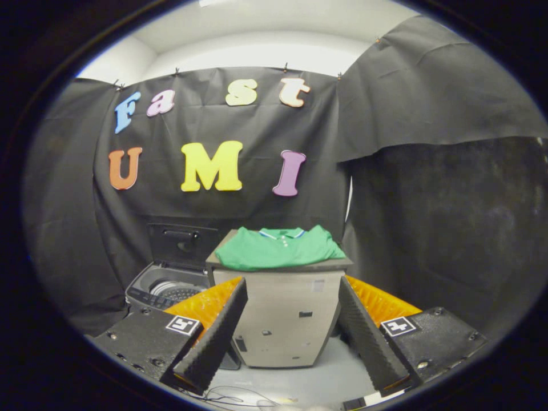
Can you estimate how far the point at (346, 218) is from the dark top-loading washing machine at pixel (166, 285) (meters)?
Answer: 1.042 meters
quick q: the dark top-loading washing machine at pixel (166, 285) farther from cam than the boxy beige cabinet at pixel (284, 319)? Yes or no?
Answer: yes
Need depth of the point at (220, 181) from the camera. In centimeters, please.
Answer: 99.5 centimeters
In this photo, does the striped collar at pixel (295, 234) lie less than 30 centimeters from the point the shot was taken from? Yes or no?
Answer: no
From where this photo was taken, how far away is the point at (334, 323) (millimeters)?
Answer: 465 millimeters
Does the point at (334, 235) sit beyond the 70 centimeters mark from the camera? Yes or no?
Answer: yes
